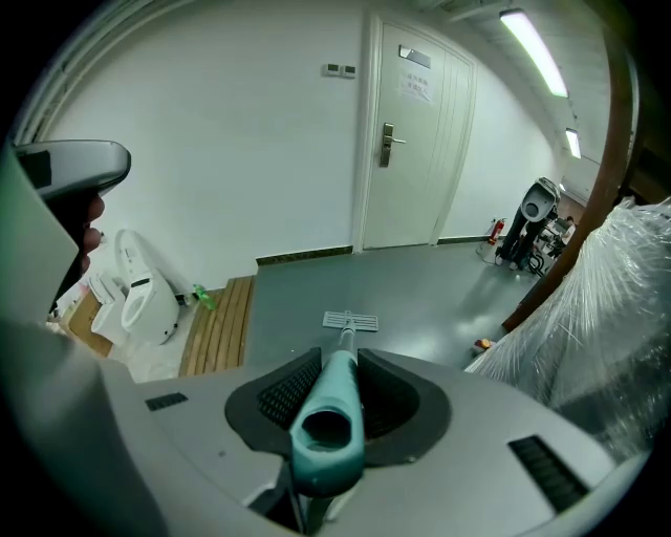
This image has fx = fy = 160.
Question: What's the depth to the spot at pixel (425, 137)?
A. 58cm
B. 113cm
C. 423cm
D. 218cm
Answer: B

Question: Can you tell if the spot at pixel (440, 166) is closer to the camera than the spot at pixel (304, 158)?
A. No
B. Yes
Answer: A

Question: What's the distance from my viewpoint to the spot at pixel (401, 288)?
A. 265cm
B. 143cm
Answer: B

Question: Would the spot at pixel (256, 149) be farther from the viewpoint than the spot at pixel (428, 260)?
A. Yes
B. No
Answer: B

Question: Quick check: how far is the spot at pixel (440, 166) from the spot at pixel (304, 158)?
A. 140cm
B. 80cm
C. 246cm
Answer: A

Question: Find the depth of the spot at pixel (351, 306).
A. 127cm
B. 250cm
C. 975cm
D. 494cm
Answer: A

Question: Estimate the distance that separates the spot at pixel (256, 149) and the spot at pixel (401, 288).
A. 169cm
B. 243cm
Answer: A

